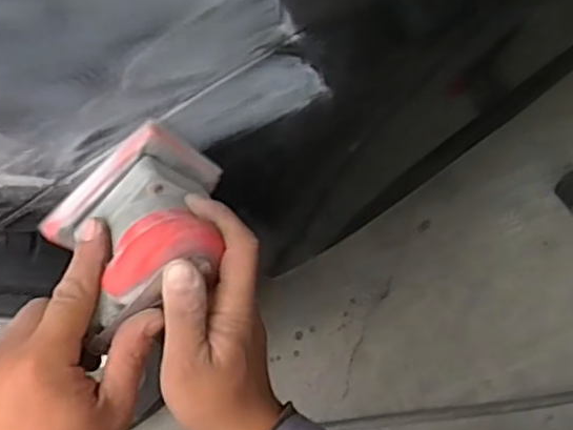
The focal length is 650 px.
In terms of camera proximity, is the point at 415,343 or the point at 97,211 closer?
the point at 97,211

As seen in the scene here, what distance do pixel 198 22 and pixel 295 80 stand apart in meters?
0.088

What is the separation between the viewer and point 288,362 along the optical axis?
93.2 centimetres

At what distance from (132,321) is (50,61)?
5.82 inches

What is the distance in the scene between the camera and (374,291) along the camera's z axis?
94.5cm

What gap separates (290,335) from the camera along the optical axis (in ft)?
3.113

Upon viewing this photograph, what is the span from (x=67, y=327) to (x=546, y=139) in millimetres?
846

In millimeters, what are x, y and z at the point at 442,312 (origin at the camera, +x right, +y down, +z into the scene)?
(223, 140, 904)

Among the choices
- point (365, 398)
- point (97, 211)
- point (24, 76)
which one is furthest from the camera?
point (365, 398)

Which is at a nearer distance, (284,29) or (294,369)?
(284,29)

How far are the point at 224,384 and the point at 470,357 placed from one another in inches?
23.40

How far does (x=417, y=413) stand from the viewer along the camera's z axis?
846 millimetres

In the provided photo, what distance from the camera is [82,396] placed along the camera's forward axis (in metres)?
0.363

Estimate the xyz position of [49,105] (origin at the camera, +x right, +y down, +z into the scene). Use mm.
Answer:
(-129, -60, 378)

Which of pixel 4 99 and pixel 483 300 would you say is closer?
pixel 4 99

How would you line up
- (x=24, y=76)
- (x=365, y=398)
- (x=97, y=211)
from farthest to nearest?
(x=365, y=398)
(x=97, y=211)
(x=24, y=76)

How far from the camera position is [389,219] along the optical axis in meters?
1.007

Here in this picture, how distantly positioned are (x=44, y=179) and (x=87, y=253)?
5.4 cm

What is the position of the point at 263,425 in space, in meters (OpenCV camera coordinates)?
(-0.014, 0.128, 0.390)

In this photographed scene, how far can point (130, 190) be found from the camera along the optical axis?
1.327ft

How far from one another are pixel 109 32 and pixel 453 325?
68.0cm

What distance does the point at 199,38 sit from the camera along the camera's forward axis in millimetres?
388

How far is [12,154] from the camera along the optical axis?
38.7 cm
